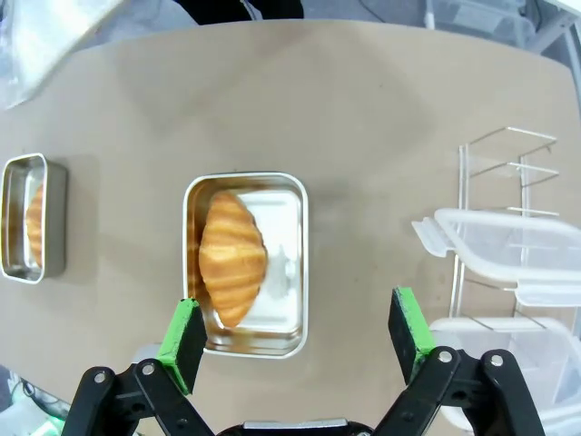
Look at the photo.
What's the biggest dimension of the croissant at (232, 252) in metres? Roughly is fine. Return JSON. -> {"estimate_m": 0.15}
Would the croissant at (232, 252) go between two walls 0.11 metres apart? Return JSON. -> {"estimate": true}
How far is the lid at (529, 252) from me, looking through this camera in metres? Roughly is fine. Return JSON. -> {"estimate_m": 0.33}
